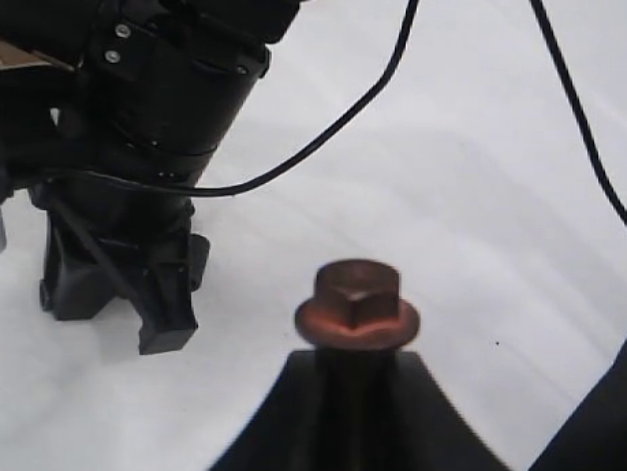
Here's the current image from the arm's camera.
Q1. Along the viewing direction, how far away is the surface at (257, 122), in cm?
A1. 56.9 cm

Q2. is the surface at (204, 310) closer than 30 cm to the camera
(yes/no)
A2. No

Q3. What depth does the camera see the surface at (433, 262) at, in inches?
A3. 21.1 in

